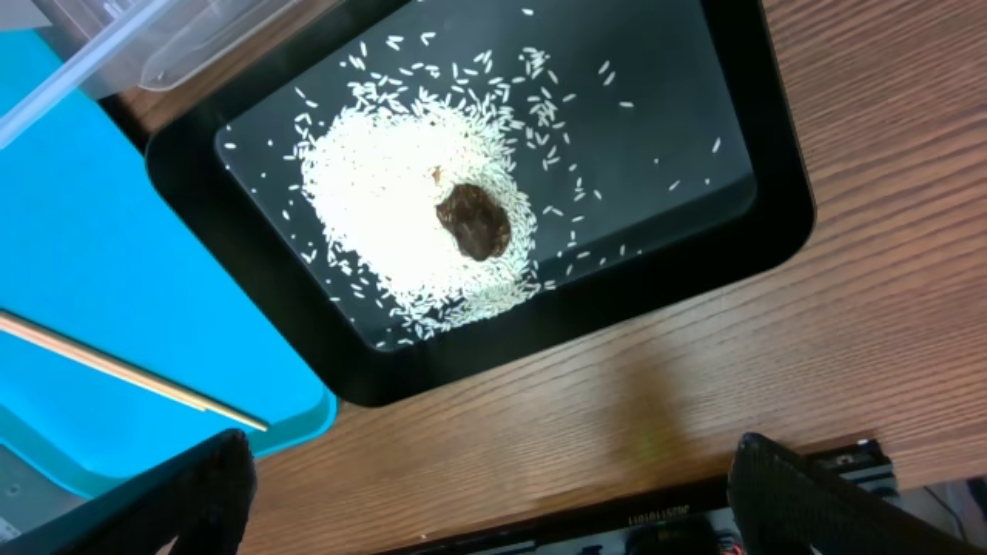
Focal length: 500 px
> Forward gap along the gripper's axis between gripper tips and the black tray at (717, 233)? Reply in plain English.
The gripper's remaining advance to be level with the black tray at (717, 233) is 17.5 centimetres.
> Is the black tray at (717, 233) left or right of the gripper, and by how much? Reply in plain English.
The off-center distance of the black tray at (717, 233) from the gripper centerline is 11.8 centimetres to the right.
